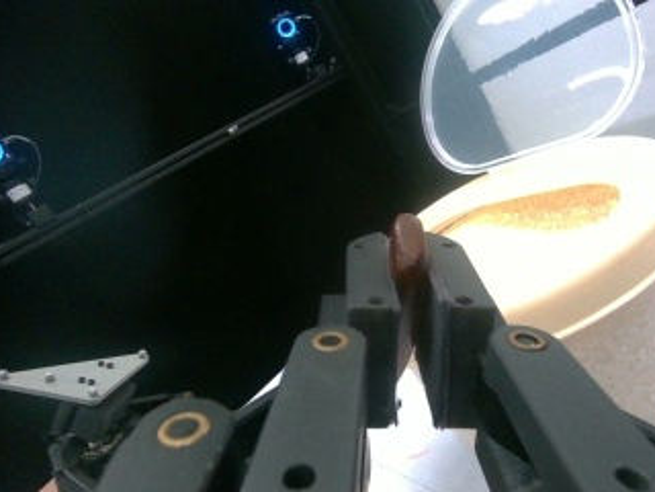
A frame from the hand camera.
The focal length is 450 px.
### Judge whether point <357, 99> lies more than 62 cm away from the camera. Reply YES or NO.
YES

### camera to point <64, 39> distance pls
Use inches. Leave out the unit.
44

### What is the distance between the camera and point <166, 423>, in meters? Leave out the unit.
0.06

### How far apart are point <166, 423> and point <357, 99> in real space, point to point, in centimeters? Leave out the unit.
159

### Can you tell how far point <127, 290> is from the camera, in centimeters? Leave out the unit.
112

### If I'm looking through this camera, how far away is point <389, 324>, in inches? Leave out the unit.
3

